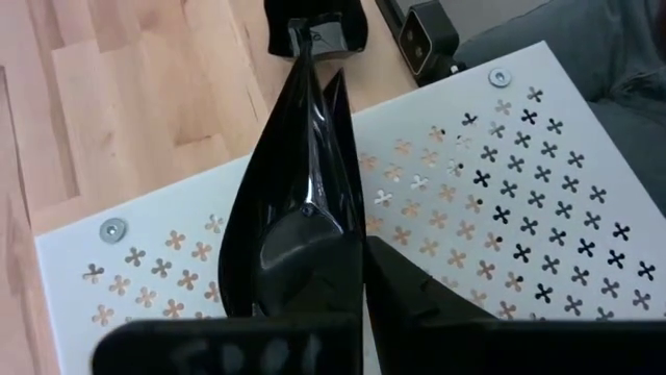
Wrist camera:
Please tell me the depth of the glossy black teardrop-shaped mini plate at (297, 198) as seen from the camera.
11.7 cm
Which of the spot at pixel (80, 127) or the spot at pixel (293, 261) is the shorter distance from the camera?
The spot at pixel (293, 261)
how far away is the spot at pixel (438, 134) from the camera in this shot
13.9 cm
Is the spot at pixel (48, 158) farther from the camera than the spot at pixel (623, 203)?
Yes
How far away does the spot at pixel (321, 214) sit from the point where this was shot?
11.5 cm
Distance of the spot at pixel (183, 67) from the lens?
32.1 cm
